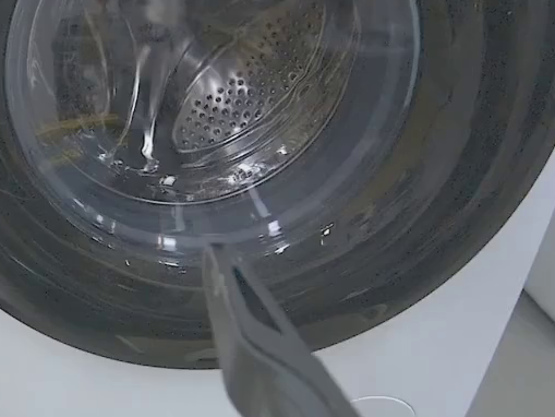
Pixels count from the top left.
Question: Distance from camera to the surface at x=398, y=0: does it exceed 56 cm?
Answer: No

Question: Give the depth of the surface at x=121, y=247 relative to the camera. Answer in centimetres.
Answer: 45.7 cm

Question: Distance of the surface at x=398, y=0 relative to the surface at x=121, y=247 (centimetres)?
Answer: 28.6 cm

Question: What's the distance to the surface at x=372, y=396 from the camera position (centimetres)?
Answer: 60.7 cm

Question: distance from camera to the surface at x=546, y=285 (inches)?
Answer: 39.1 in

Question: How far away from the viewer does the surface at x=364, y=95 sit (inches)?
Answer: 18.5 in

